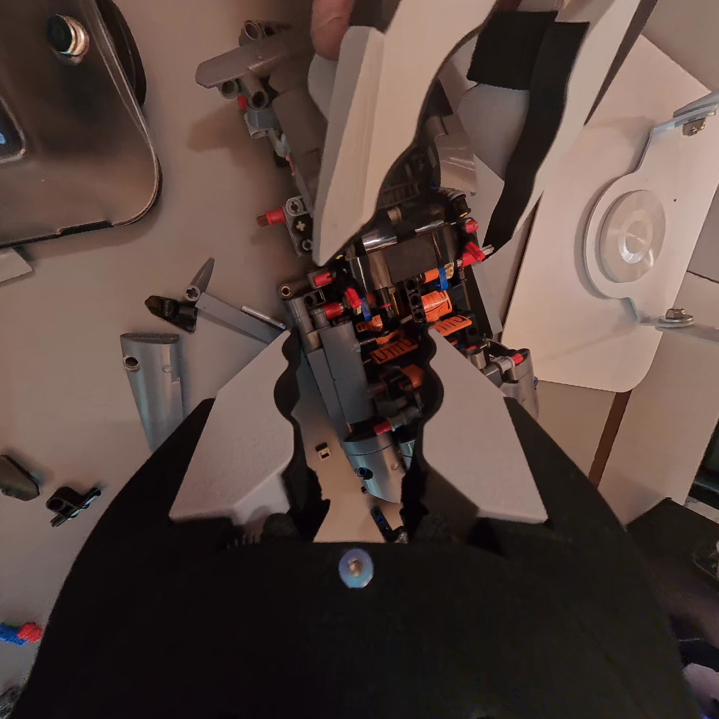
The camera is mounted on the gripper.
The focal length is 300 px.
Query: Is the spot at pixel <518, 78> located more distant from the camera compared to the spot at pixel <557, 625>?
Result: Yes
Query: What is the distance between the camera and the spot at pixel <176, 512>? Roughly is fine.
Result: Roughly 6 cm
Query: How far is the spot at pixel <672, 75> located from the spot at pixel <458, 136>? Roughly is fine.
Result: Roughly 21 cm
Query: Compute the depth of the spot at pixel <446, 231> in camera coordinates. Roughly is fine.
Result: Roughly 14 cm
